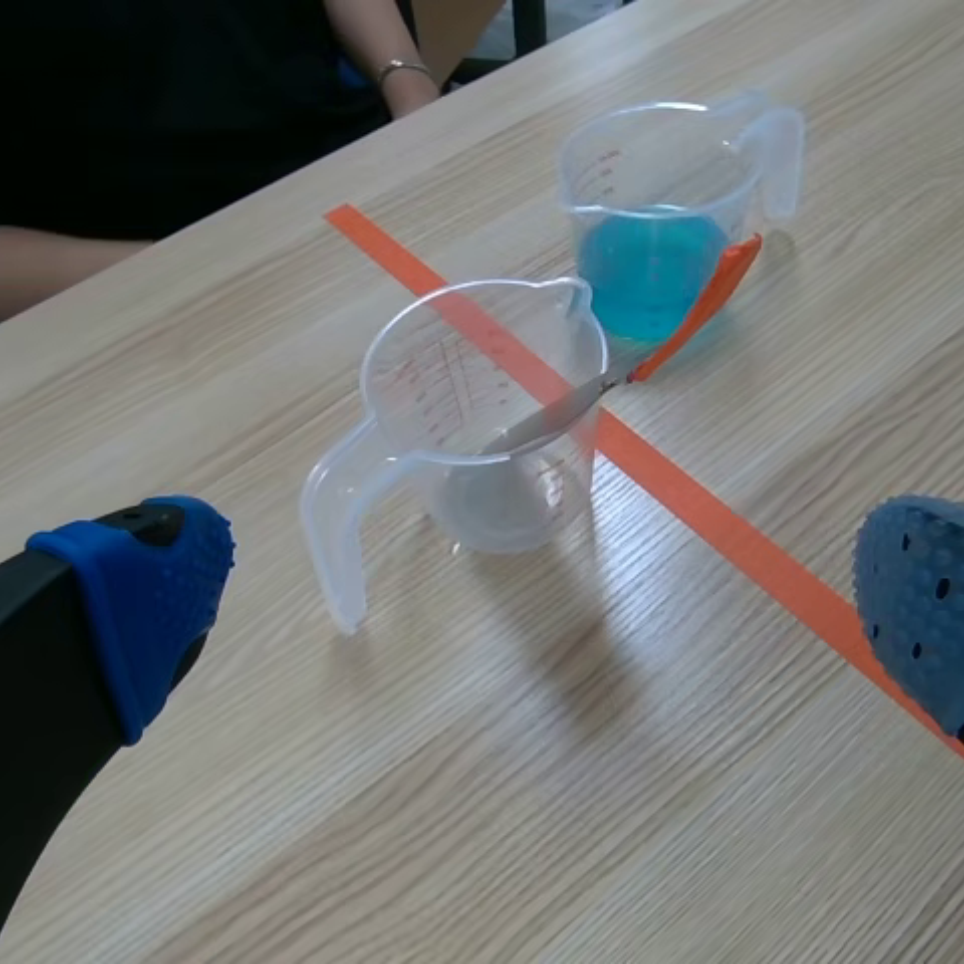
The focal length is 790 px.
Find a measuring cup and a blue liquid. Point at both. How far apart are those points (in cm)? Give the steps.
Measuring cup: pixel (440, 392), depth ≈ 35.4 cm
Blue liquid: pixel (645, 266), depth ≈ 37.1 cm
Difference in the image plane ≈ 11.4 cm
Depth difference = 37.1 - 35.4 = 1.7 cm
Straight-line distance = sqrt(difference in the image plane^2 + depth difference^2) = sqrt(11.4^2 + 1.7^2) = 11.5 cm
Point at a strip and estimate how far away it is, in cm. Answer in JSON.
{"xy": [762, 561], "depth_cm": 33.2}
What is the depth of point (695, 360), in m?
0.403
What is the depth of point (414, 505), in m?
0.372
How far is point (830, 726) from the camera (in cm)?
28.9
